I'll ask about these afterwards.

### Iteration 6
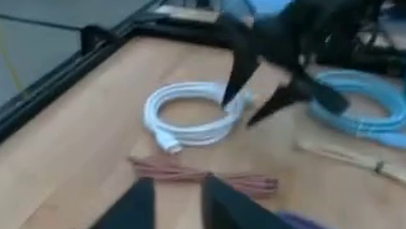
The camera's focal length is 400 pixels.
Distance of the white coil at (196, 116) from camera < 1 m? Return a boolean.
True
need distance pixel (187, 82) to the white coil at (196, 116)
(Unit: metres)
Approx. 0.096 m

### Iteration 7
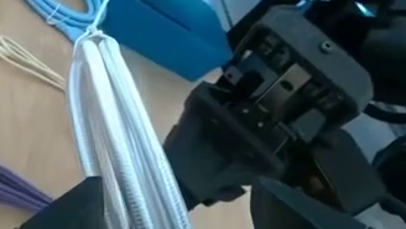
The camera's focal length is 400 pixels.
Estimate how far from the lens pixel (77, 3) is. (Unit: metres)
Approx. 0.475 m
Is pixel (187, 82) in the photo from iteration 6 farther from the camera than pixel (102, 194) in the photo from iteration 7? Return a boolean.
True
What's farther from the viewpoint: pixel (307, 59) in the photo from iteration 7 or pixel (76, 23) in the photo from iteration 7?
Pixel (76, 23) in the photo from iteration 7
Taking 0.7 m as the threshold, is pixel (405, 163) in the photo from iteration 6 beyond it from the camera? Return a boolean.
False
